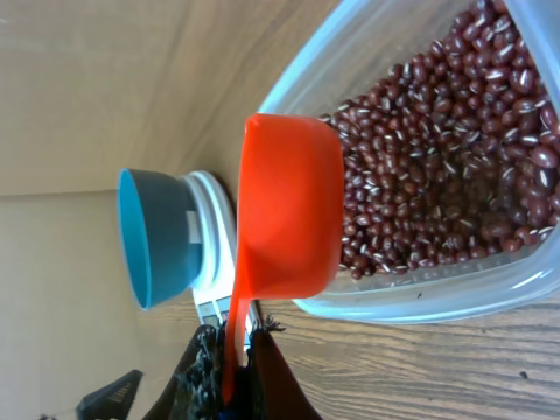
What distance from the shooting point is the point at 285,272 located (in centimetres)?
9.1

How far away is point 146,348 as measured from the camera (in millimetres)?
1017

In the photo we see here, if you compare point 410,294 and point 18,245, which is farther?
point 18,245

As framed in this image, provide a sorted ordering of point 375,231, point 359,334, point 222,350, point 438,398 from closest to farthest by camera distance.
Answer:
point 222,350
point 375,231
point 438,398
point 359,334

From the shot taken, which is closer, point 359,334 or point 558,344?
point 558,344

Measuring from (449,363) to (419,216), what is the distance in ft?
0.298

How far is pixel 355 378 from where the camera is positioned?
280 millimetres

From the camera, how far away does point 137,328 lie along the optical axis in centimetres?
112.5

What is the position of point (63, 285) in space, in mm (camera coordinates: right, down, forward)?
(-641, 223, 1062)

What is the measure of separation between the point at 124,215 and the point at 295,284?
45.6 centimetres

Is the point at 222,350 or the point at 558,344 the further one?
the point at 558,344

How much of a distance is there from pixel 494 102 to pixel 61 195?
1197mm

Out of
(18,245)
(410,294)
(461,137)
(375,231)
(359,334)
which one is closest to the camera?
(410,294)

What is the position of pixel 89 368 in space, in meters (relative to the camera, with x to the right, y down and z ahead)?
(-0.559, 0.464, 1.058)

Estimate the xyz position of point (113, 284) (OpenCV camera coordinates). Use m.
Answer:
(-0.518, 0.230, 1.133)

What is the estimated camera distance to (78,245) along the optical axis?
1.099 m

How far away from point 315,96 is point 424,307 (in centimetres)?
11.4

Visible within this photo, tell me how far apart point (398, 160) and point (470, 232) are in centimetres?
4.8

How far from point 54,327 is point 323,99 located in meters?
1.143

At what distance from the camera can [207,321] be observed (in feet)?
1.617

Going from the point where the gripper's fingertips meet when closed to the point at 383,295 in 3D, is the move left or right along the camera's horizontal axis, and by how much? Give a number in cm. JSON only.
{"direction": "right", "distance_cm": 4.9}

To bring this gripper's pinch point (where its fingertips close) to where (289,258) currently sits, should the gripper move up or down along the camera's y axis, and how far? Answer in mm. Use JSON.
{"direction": "up", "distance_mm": 23}

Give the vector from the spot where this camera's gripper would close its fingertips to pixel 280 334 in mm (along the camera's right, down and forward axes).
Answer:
(9, 85, 271)

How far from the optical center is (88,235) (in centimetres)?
111.8

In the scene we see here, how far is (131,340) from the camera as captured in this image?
3.700 feet

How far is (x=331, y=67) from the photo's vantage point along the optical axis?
17.2cm

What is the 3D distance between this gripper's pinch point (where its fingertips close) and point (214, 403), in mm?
36
